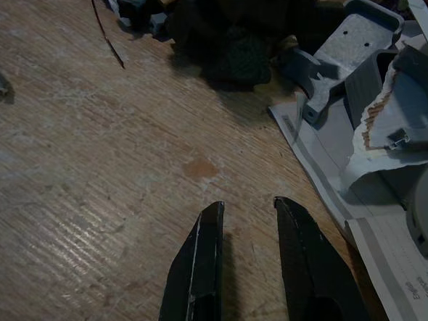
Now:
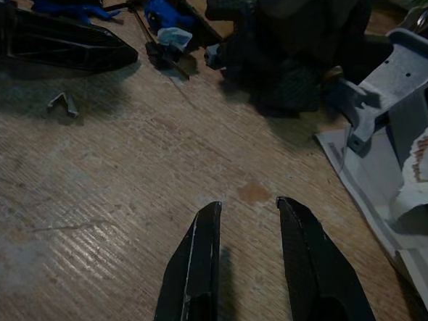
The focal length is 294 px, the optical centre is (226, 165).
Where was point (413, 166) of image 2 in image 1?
[363, 134]
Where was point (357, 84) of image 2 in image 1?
[312, 54]
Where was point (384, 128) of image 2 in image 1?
[341, 100]
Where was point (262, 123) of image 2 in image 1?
[213, 97]
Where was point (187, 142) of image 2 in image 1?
[130, 118]
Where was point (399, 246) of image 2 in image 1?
[350, 216]
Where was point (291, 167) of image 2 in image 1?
[242, 141]
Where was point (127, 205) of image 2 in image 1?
[59, 186]
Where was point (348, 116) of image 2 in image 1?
[305, 88]
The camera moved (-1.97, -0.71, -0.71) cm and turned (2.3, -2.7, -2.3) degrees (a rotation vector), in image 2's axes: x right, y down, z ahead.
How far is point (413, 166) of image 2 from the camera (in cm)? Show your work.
Same point in image 1: (363, 134)
Lens distortion: small
Without the rotation = (363, 134) rotated by (-2.3, 2.7, 2.3) degrees = (381, 151)
Parallax in x = 381 − 413 = -32 px
Pixels from centre = 381 − 226 = 155 px
Depth = (focal length × move right − pixels from centre × move ahead) ÷ parallax = (294 × (-1.97) − 155 × (-0.71)) ÷ (-32) = (-579.18 − (-110.05)) ÷ (-32) = -469.13 ÷ (-32) = 14.7 cm
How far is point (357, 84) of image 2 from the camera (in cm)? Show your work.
Same point in image 1: (312, 54)
Lens distortion: small
Without the rotation = (312, 54) rotated by (-2.3, 2.7, 2.3) degrees = (330, 70)
Parallax in x = 330 − 357 = -27 px
Pixels from centre = 330 − 226 = 104 px
Depth = (focal length × move right − pixels from centre × move ahead) ÷ parallax = (294 × (-1.97) − 104 × (-0.71)) ÷ (-27) = (-579.18 − (-73.84)) ÷ (-27) = -505.34 ÷ (-27) = 18.7 cm
